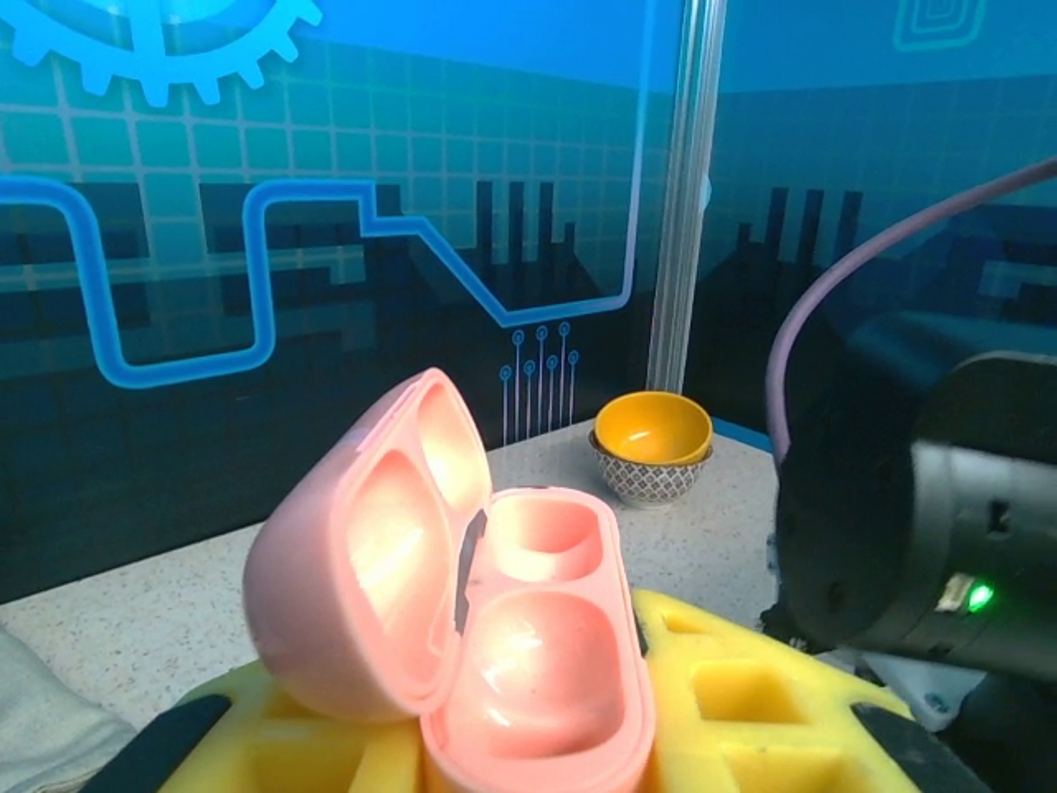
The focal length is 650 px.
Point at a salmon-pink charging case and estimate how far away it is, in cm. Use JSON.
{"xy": [441, 602], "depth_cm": 6.7}
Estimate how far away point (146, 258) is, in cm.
47.0
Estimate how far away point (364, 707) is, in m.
0.053
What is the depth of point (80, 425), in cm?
46.8
